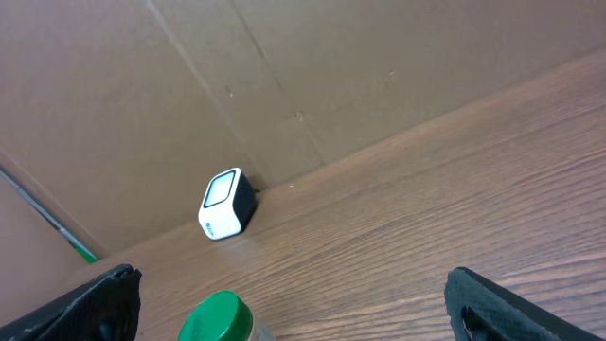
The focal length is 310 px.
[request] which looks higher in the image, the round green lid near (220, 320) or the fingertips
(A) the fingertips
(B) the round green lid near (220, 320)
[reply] A
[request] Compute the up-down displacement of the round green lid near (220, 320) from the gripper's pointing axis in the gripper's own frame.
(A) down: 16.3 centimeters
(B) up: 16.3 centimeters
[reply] A
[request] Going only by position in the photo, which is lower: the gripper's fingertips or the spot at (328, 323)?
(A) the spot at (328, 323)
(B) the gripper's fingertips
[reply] A
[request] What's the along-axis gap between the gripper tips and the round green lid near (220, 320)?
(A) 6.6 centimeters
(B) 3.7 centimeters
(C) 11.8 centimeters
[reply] C
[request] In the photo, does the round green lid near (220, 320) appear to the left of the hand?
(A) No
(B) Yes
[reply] B
